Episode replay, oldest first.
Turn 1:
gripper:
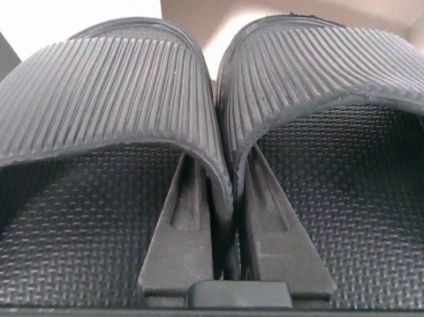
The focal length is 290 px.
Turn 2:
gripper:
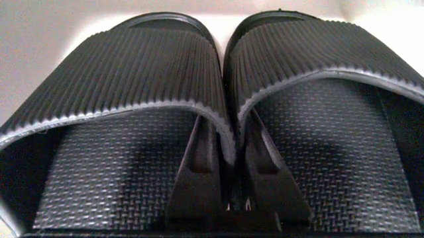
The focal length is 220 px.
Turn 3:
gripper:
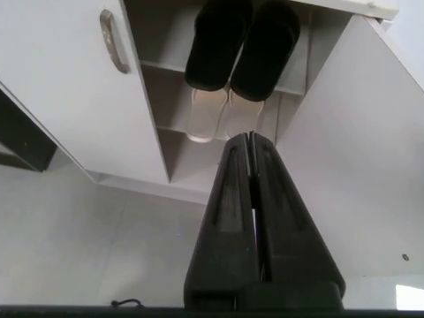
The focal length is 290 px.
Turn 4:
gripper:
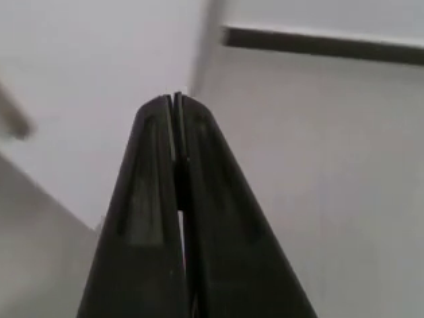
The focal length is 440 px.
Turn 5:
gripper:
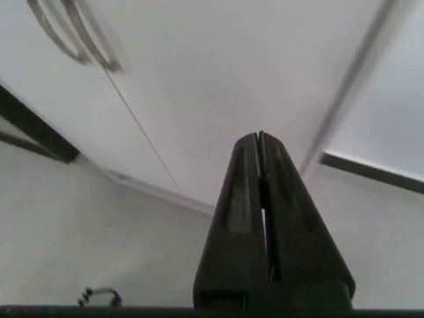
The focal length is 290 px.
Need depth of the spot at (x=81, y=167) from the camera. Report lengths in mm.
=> 1056
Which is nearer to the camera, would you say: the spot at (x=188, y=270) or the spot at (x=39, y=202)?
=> spot at (x=188, y=270)
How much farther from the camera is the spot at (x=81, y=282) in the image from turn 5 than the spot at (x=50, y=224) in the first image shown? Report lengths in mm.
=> 801
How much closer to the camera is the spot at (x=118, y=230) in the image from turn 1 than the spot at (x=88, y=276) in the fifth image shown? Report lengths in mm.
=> 803
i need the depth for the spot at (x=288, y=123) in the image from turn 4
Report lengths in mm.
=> 1013
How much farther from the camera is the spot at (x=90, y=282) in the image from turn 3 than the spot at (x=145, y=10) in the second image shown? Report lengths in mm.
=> 711
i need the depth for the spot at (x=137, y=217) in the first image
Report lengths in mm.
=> 105
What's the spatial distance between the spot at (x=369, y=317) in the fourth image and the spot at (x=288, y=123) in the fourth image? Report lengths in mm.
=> 417
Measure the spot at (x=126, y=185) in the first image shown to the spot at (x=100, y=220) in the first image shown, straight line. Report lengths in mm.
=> 16
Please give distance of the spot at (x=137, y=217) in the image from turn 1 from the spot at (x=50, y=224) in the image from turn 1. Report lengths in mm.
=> 31
